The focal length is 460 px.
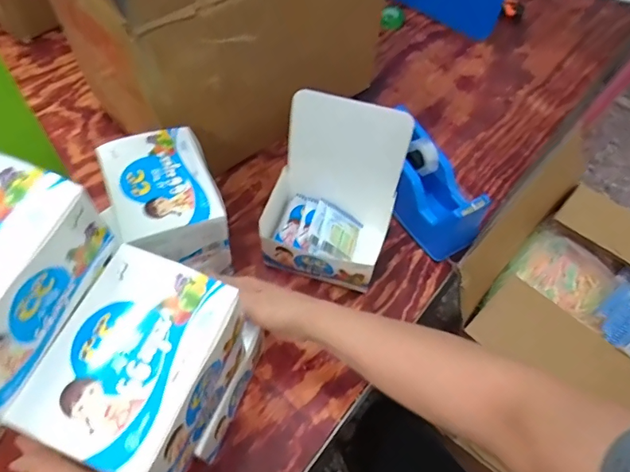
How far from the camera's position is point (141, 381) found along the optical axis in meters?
0.311

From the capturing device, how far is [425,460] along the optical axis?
1.963 feet

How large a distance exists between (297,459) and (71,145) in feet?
1.862

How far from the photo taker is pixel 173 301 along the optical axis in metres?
0.339

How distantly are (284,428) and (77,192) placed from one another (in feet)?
1.092

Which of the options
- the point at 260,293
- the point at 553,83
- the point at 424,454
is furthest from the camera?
the point at 553,83

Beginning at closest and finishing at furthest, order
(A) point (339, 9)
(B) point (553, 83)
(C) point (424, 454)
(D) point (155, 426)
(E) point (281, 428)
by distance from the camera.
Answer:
(D) point (155, 426) → (E) point (281, 428) → (C) point (424, 454) → (A) point (339, 9) → (B) point (553, 83)

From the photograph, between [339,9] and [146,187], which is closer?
[146,187]

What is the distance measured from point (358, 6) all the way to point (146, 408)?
0.650 m

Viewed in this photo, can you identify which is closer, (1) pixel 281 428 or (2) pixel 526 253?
(1) pixel 281 428

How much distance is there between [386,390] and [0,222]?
1.084 feet

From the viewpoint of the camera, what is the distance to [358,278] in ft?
1.838

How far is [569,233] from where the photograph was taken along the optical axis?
0.761 m

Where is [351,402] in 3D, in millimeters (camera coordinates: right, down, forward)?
(41, 189, 520)

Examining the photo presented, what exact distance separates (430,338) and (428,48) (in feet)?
2.396

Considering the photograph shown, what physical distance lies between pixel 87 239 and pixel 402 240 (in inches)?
16.82

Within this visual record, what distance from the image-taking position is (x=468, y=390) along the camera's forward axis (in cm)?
36.1

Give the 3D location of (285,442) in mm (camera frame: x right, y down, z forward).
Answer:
(-31, 222, 494)

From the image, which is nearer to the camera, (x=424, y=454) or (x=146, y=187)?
(x=146, y=187)

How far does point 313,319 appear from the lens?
43.8 cm

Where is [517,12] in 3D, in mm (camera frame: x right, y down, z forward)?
(455, -503, 1032)

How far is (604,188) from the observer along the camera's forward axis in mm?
1671

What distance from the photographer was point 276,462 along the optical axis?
48.4 cm
